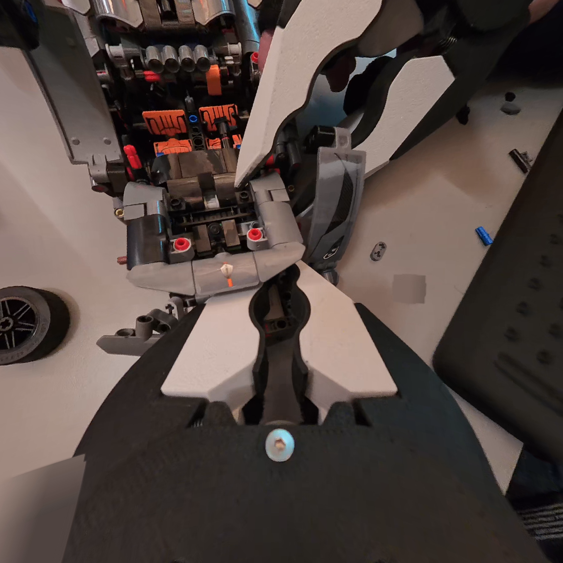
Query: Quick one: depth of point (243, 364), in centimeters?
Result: 7.0 cm
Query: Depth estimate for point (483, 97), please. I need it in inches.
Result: 9.0 in
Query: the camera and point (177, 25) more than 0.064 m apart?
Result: yes
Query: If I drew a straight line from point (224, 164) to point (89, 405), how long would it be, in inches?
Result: 6.2 in
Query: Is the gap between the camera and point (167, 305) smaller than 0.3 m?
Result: yes
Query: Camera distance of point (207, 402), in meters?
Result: 0.062 m
